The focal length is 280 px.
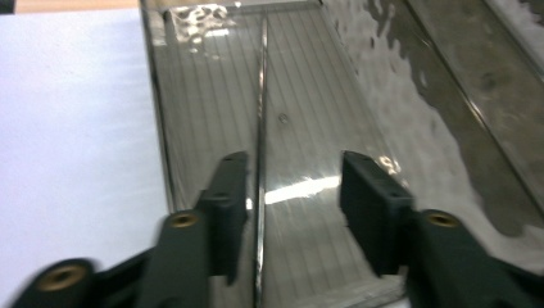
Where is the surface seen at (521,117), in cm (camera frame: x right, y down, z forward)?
(15.3, -2.3, 16.9)

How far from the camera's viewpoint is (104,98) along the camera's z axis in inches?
7.96

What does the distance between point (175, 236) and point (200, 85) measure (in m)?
0.172

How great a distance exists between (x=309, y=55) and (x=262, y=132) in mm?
88

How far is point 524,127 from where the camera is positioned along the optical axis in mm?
169

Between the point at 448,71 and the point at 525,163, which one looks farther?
the point at 525,163

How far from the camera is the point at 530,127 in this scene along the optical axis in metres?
0.165

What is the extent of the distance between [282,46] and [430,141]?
0.466 feet

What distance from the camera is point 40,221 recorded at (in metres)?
0.164

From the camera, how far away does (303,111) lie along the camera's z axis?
218 mm

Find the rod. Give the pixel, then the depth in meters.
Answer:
[261, 128], 0.206 meters

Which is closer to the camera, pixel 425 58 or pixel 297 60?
pixel 425 58

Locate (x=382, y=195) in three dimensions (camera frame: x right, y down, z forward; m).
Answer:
(0.030, 0.011, 0.075)

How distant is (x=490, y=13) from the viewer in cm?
17.4

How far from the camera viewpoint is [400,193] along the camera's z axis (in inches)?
3.02

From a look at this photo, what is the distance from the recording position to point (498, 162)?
0.440 ft

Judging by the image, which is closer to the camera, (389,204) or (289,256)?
(389,204)

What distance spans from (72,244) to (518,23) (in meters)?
0.442
